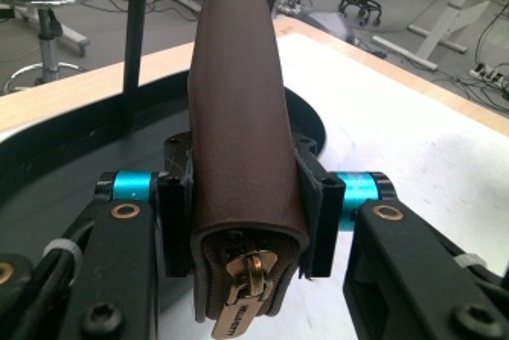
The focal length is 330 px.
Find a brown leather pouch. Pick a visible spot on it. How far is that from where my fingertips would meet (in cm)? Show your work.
Where the fingertips would meet: pixel (235, 179), depth: about 11.4 cm
Brown leather pouch: pixel (249, 218), depth: about 7.8 cm
Forward = object depth - fingertip depth = 7.8 - 11.4 = -3.6 cm
Right of the fingertips: about 0.0 cm
Down from the fingertips: about 0.7 cm
Distance = sqrt(forward^2 + right^2 + down^2) = sqrt((-3.6)^2 + 0.0^2 + 0.7^2) = 3.7 cm
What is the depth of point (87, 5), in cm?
204.1
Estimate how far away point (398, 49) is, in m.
2.46
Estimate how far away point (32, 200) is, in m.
0.22
